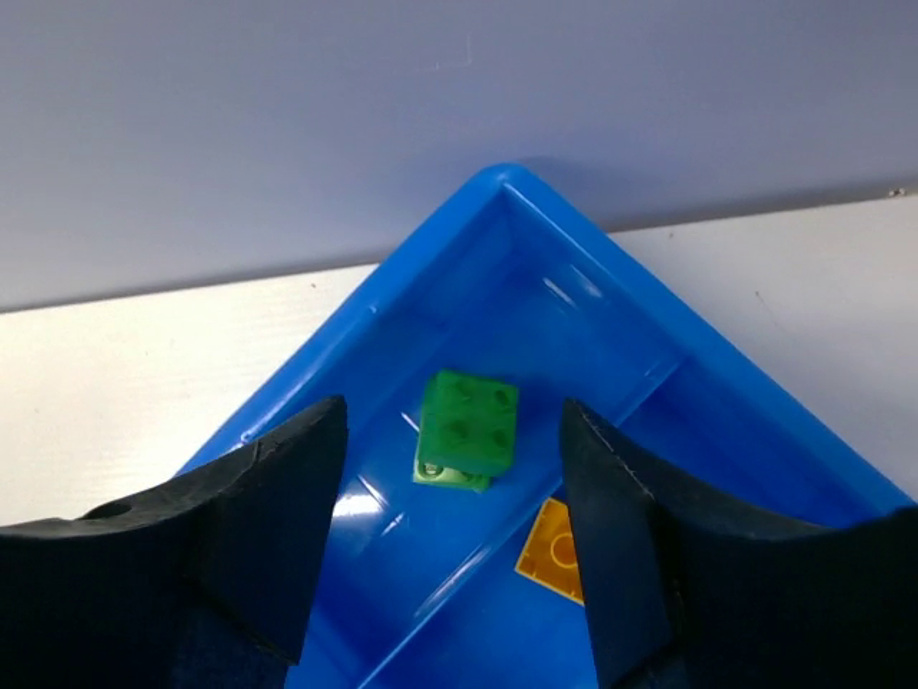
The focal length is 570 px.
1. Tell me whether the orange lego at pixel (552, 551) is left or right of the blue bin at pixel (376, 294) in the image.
right
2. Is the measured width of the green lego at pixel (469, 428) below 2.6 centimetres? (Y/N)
N
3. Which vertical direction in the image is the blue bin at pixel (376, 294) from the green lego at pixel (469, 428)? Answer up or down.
up
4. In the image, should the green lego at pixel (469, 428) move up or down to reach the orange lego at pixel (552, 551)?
down
